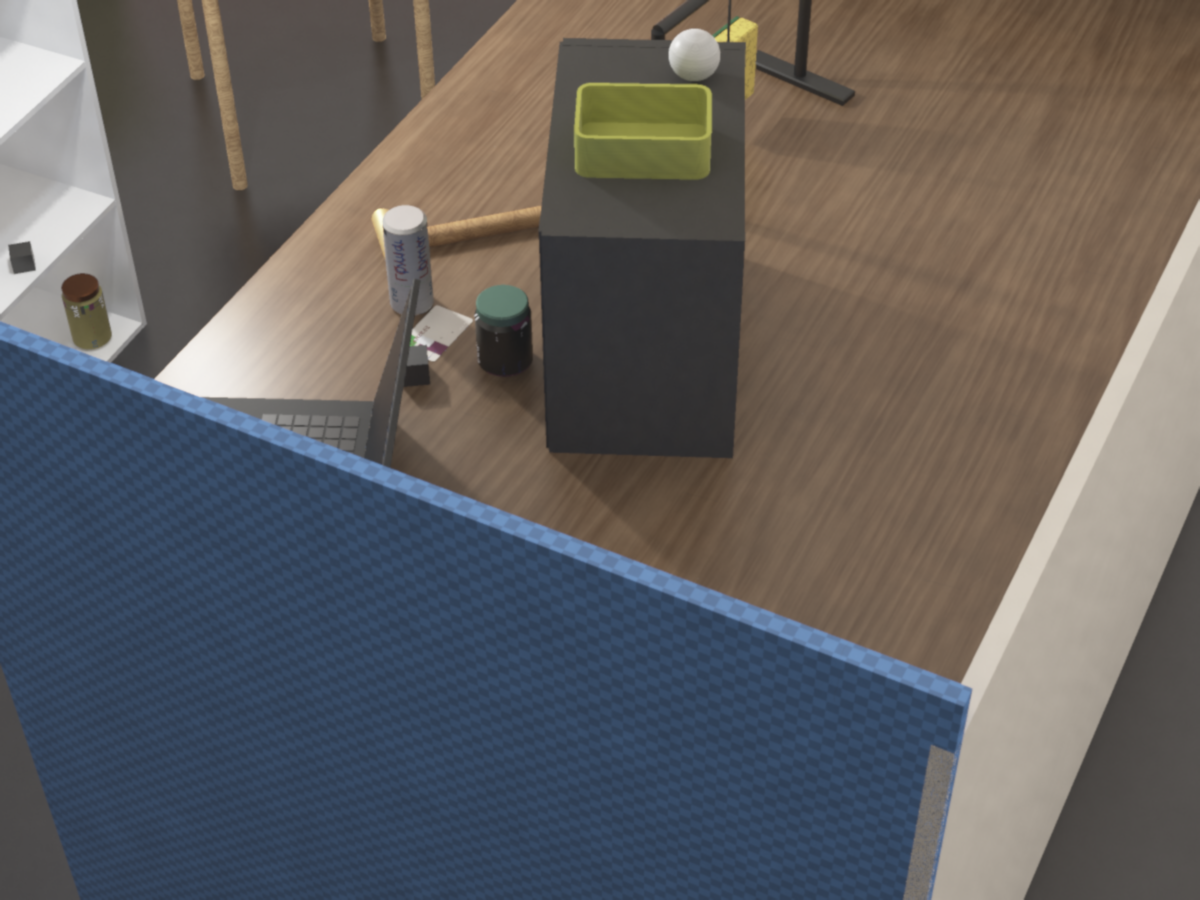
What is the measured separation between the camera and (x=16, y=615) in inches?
89.07

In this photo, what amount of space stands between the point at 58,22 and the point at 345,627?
1627 mm

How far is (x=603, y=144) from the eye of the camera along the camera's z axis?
215.7 centimetres

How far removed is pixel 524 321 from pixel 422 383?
144 mm

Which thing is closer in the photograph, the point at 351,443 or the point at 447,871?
the point at 447,871

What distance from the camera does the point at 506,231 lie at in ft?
8.561

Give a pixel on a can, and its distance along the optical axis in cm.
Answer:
(407,256), 244.0 cm

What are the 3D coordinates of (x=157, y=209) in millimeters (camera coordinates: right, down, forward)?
(-829, -451, 3889)

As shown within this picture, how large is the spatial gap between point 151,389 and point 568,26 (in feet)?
4.131

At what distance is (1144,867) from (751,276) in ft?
3.339

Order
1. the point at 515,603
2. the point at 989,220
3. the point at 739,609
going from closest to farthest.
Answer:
1. the point at 739,609
2. the point at 515,603
3. the point at 989,220

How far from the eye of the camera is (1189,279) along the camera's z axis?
83.29 inches

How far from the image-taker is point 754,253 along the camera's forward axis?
2.589 metres

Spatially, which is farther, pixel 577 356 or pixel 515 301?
pixel 515 301

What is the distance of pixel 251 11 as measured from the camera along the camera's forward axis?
14.268ft

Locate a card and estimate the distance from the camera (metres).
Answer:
[439,330], 2.492 metres

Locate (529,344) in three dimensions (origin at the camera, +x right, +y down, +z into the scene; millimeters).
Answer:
(-82, -123, 2417)

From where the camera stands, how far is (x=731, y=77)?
2313 millimetres

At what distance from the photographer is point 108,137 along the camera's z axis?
4.046 m
